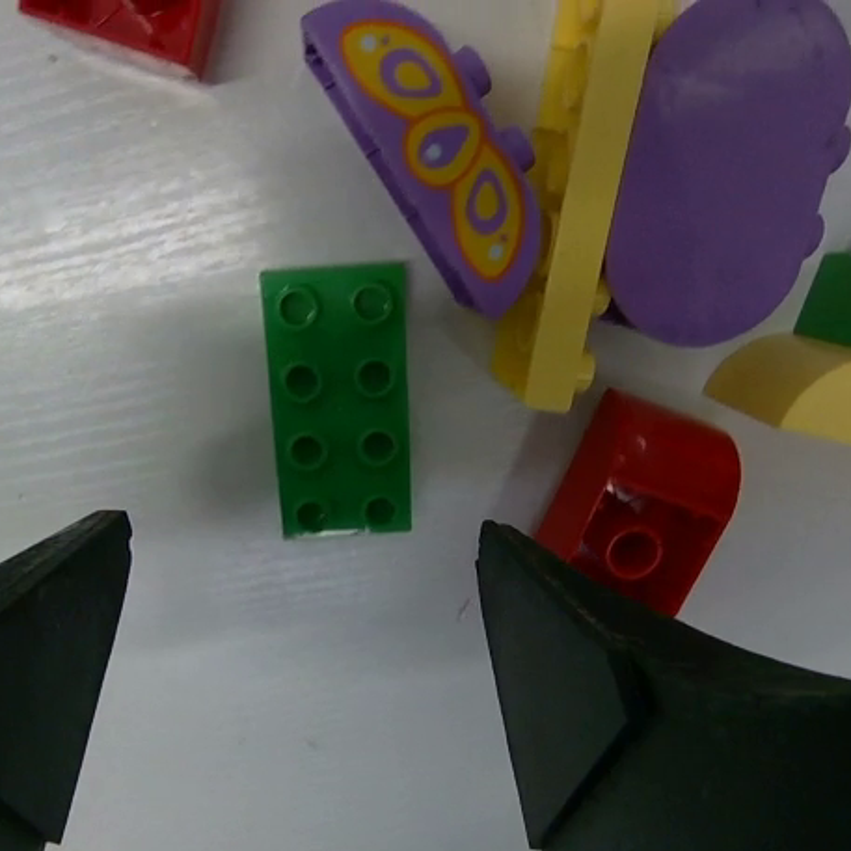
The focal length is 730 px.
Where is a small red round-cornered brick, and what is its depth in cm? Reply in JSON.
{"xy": [639, 503], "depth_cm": 16.4}
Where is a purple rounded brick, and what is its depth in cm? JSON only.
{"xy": [729, 168], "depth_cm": 13.2}
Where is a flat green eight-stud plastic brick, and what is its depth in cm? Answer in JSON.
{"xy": [334, 399], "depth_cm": 16.6}
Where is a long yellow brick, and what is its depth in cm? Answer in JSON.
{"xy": [580, 224], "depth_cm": 13.5}
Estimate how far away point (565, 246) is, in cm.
13.6
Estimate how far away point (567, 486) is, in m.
0.175
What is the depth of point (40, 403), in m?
0.175
